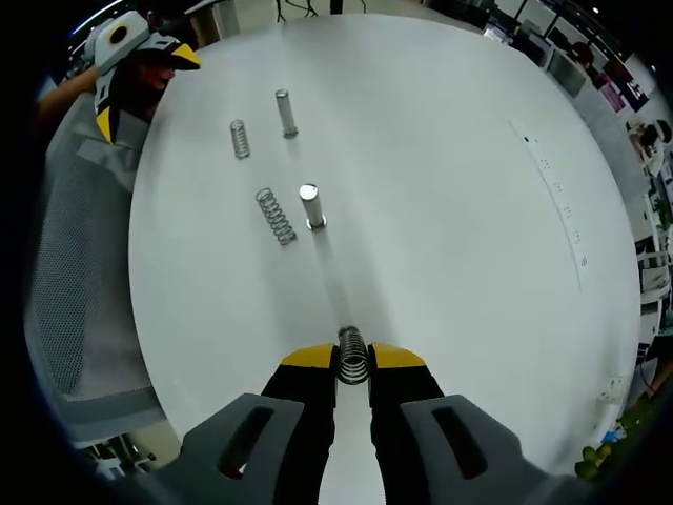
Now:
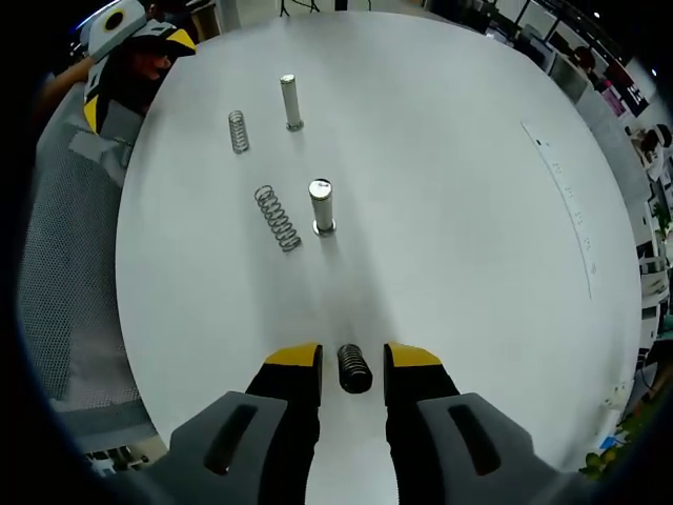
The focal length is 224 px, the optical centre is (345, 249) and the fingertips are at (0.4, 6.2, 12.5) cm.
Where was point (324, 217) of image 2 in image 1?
[315, 214]
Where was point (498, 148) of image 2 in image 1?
[486, 148]
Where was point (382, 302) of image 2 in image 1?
[379, 297]
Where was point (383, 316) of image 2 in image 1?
[381, 311]
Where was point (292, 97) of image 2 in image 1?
[287, 108]
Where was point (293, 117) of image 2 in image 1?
[289, 125]
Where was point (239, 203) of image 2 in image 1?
[241, 205]
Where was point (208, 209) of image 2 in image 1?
[215, 210]
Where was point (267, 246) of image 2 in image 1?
[267, 243]
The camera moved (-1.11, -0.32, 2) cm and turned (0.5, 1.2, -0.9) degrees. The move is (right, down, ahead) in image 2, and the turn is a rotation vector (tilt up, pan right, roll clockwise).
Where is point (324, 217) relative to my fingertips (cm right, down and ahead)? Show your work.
Match in image 1: (315, 214)
Lens distortion: small
With the camera's turn undone = (315, 214) rotated by (-0.5, -1.2, 0.9) degrees = (311, 215)
Disparity in x = 311 - 324 = -13 px
Pixels from centre = 311 - 345 = -34 px
Depth = (focal length · move right - pixels from centre · move ahead) / disparity = (224 · (-1.11) - (-34) · 2) / (-13) = (-248.64 - (-68)) / (-13) = -180.64 / (-13) = 13.9 cm
Right of the camera = (x - centre x) · depth / focal length = (324 - 345) · 13.9 / 224 = -1.3 cm
Down from the camera = (y - centre y) · depth / focal length = (217 - 249) · 13.9 / 224 = -2.0 cm
Offset = (right, down, depth) - fingertips = (-1.3, -2.0, 13.9) - (0.4, 6.2, 12.5) = (-1.7, -8.2, 1.4) cm
Is that point where the fingertips would close? no
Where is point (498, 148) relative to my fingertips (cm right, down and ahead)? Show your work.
Match in image 1: (486, 148)
Lens distortion: too large to triangulate
Estimated depth ≈ 20.2 cm
Right of the camera ≈ 18.5 cm
Down from the camera ≈ -12.1 cm
Offset = (right, down, depth) - fingertips = (18.5, -12.1, 20.2) - (0.4, 6.2, 12.5) = (18.1, -18.3, 7.7) cm
Is that point where the fingertips would close? no
